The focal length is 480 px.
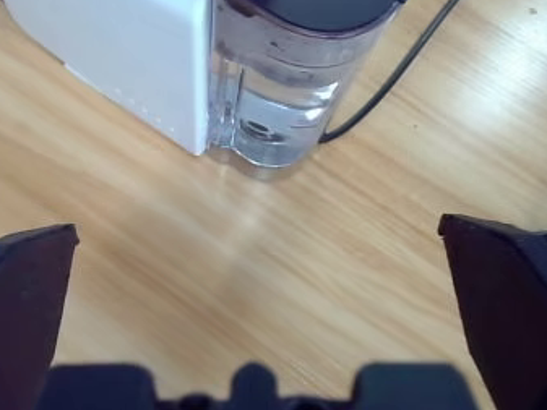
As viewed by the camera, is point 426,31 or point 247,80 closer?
point 247,80

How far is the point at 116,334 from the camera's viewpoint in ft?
1.015

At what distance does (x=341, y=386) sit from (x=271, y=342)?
0.056 metres

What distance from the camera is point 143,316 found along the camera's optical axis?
31.6 cm

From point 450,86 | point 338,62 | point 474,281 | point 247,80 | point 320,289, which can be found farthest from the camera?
point 450,86

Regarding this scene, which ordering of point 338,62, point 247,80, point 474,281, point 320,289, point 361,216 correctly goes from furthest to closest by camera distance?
point 361,216
point 320,289
point 247,80
point 338,62
point 474,281

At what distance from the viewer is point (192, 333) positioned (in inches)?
12.50

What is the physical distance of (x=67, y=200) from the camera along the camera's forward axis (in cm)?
33.6

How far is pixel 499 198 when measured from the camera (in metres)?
0.390

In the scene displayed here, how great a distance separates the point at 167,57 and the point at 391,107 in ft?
0.671

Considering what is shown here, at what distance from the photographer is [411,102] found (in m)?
0.408

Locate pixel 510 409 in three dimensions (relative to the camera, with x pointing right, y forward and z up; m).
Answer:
(0.044, 0.087, -0.038)

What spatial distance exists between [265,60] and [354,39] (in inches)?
1.72

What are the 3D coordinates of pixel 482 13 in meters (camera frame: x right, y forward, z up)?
(0.184, 0.451, 0.168)

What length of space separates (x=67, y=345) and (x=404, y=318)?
0.233 m

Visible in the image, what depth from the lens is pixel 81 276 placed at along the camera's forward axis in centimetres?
32.0

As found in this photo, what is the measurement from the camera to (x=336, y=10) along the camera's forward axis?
21.3cm

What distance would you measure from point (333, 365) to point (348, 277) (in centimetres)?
6.3

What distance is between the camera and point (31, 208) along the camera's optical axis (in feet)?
1.084

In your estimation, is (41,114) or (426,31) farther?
(426,31)

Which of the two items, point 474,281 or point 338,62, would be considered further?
point 338,62

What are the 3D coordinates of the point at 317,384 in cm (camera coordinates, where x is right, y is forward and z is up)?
(3.0, 31.8, -12.2)

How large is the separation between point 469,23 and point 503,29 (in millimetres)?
32
